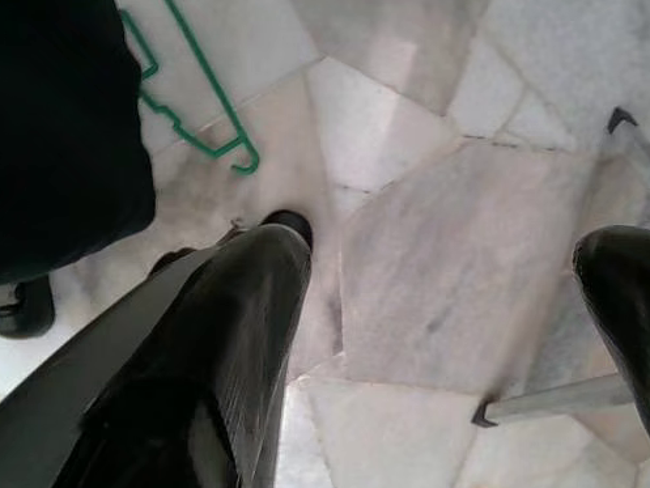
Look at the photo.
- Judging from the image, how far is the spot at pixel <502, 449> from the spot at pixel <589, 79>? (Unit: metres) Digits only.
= 0.49
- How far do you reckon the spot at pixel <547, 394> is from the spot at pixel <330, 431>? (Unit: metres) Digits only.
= 0.27
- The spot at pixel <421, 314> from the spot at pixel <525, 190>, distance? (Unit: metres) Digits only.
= 0.20
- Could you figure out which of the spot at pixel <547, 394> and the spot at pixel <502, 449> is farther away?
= spot at pixel <502, 449>
